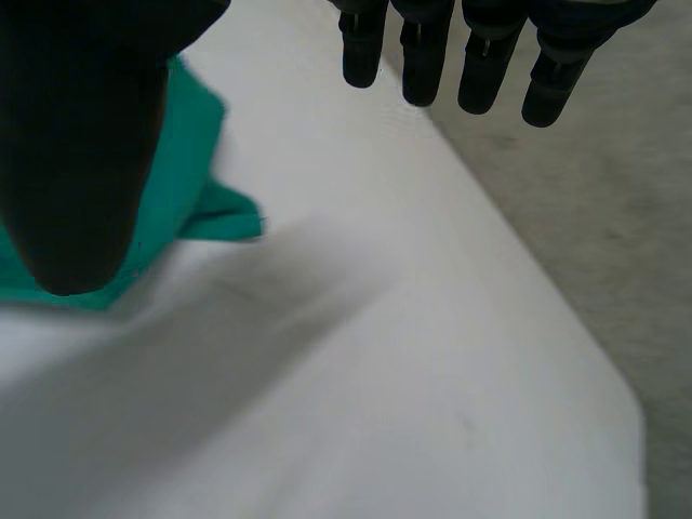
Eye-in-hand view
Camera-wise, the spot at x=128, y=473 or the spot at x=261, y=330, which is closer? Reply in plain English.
The spot at x=128, y=473 is closer.

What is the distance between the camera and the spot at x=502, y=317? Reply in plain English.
Depth: 19.3in.

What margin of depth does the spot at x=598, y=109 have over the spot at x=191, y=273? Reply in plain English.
11.6in behind.

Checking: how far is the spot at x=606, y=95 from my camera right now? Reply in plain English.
I'd estimate 21.7in.

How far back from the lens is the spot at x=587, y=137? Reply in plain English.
The depth is 22.7in.

